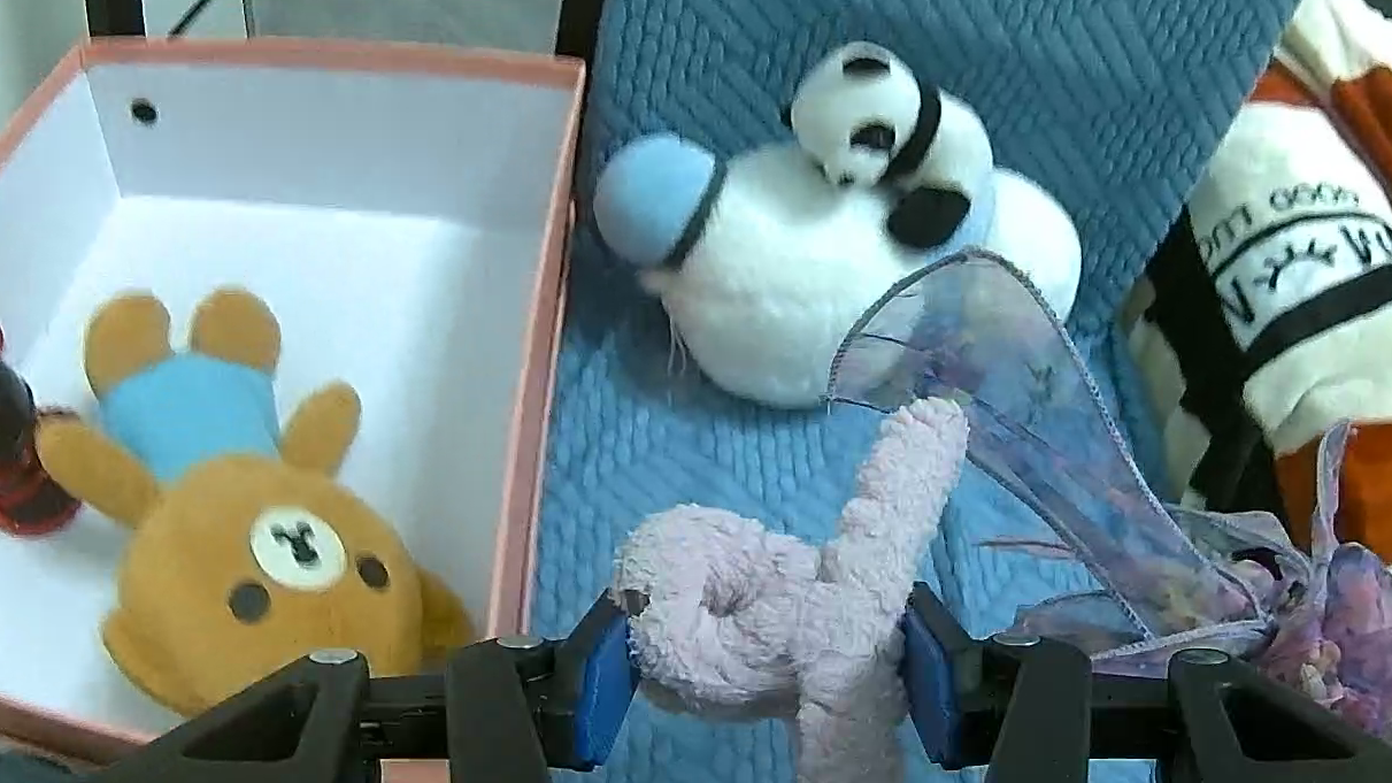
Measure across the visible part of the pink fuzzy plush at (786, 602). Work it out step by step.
Real span ≈ 4.6 cm
Opposite edges: (613, 576), (900, 620)
Span in pixels = √((900 − 613)² + (620 − 576)²) = 290 px
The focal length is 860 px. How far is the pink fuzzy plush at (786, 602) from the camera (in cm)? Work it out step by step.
Distance from the camera = focal length × real span / span in pixels = 860 × 4.6 / 290 = 13.6 cm
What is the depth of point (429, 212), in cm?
47.6
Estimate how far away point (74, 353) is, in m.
0.37
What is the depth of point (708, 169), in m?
0.40
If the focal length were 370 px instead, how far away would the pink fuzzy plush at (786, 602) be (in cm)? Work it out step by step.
Distance from the camera = focal length × real span / span in pixels = 370 × 4.6 / 290 = 5.9 cm
